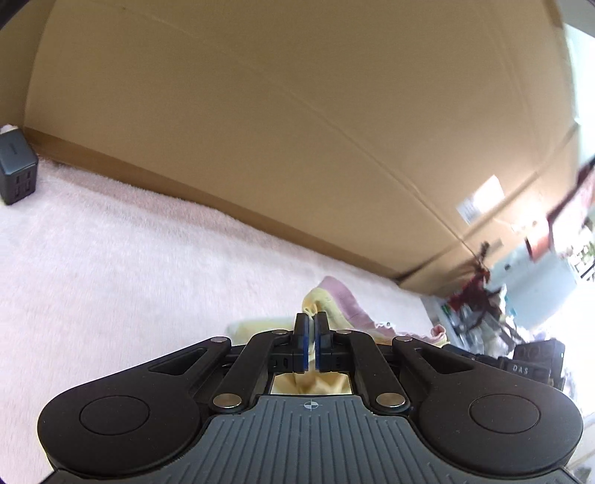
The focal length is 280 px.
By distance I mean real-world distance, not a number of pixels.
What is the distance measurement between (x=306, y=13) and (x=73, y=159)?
0.865 feet

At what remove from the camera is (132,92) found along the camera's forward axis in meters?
0.18

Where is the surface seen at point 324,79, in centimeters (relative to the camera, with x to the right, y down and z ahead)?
(1.7, -15.6, 21.5)

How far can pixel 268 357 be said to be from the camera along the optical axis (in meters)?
0.09

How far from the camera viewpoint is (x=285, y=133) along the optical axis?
0.837 ft

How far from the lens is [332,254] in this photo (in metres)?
0.44

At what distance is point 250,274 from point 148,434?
27.0cm

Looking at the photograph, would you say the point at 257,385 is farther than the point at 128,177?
No

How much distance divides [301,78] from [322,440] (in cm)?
25.3

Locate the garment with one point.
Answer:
[327, 301]

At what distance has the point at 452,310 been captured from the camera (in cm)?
65.8

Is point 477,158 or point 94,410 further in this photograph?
point 477,158

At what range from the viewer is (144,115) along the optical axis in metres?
0.20

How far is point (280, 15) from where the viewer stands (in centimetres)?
16.1

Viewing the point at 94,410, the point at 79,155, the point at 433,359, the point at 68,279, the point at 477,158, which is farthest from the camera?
the point at 477,158

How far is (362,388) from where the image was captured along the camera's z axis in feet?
0.23

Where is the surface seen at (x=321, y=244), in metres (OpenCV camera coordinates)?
(0.025, -0.015, 0.411)

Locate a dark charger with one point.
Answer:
(17,170)

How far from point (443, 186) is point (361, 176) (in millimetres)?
131

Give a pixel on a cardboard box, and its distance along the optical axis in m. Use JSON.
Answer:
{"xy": [298, 130], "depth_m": 0.256}
